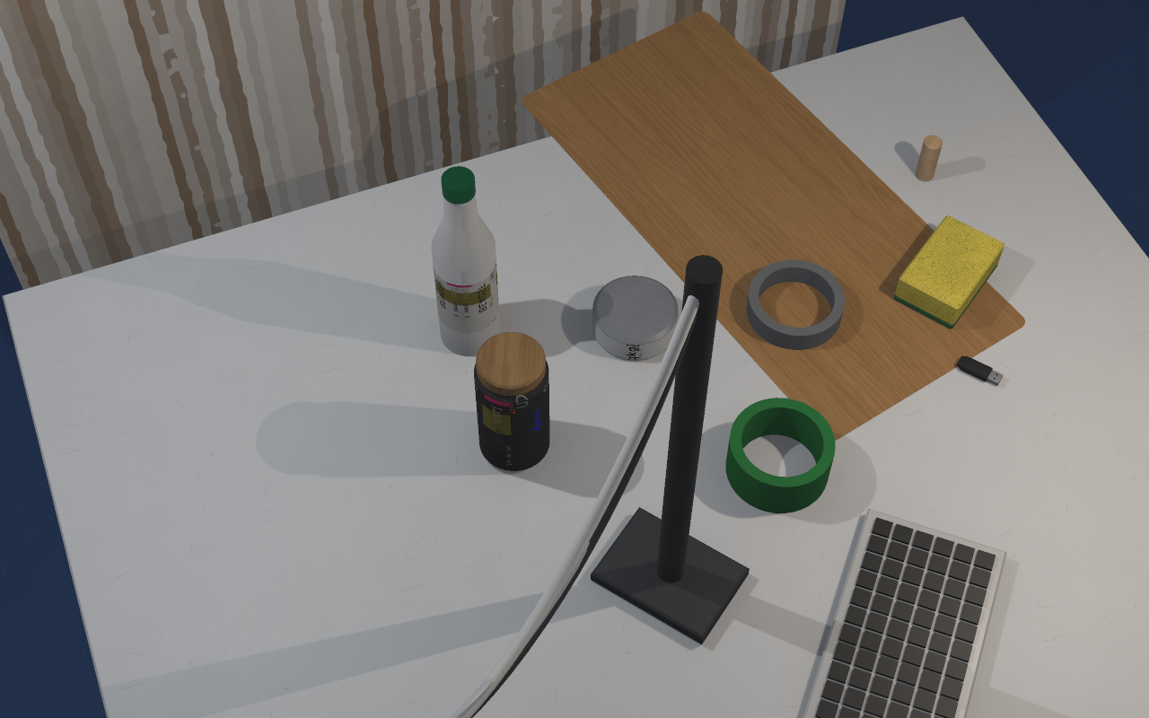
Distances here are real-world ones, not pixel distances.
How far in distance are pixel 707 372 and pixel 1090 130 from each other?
200.7 cm

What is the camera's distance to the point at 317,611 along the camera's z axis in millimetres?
1455

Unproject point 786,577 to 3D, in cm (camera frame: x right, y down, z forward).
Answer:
(19.3, 19.8, 147.7)

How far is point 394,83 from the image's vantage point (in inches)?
78.78

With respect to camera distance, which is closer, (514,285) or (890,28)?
(514,285)

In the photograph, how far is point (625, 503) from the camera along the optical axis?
1.520 meters

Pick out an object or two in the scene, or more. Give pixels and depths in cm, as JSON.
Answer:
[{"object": "cylinder", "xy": [928, 158], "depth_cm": 172.1}]

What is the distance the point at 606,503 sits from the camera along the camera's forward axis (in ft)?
3.784

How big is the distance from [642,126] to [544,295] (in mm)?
257

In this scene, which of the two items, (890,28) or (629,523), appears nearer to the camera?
(629,523)

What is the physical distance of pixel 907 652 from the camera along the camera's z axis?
1416mm

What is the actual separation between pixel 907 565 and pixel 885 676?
110 millimetres

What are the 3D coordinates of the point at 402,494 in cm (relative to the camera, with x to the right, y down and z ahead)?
(-16.1, 12.7, 152.5)

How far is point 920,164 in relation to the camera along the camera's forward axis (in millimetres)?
1736

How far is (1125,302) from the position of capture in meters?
1.658

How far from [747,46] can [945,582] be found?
973mm

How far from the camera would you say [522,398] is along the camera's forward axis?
4.720 feet
